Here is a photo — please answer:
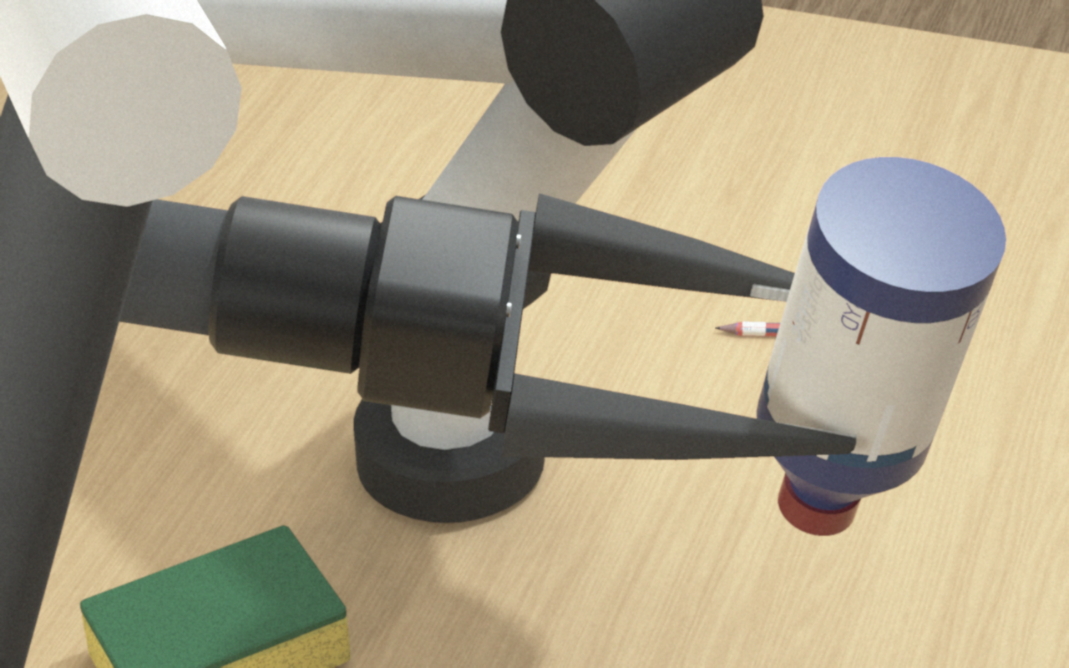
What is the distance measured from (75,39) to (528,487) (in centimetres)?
61.7

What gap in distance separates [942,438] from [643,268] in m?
0.42

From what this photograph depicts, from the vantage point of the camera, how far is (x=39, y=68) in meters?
0.61

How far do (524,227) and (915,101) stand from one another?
696 mm

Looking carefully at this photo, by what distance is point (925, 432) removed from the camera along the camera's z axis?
82.5 centimetres

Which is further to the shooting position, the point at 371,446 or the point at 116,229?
the point at 371,446

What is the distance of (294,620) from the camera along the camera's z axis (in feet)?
3.55

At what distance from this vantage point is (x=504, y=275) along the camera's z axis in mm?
808

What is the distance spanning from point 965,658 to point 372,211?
48.1 cm

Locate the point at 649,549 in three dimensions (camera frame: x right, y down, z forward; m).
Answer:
(0.057, 0.107, 1.168)

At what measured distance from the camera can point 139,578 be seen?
110.8cm

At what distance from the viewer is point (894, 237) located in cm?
77.8

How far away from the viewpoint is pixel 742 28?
38.10 inches

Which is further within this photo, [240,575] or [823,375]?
[240,575]

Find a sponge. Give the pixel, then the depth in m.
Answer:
(223, 612), 1.088 m

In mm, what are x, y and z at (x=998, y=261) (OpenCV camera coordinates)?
(153, -24, 776)

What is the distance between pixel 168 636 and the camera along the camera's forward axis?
107.6 cm

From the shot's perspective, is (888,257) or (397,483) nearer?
(888,257)
